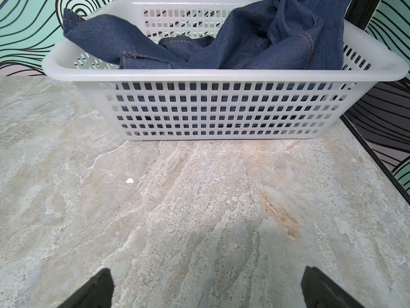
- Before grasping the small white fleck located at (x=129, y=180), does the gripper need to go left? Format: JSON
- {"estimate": true}
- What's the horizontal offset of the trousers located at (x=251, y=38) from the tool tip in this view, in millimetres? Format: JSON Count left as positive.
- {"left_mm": -68}
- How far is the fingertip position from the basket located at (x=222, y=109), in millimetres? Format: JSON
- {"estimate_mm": 163}
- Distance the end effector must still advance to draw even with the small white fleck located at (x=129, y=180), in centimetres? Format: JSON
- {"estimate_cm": 12.9}
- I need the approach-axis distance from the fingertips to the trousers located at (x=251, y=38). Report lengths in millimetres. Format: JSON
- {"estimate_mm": 276}
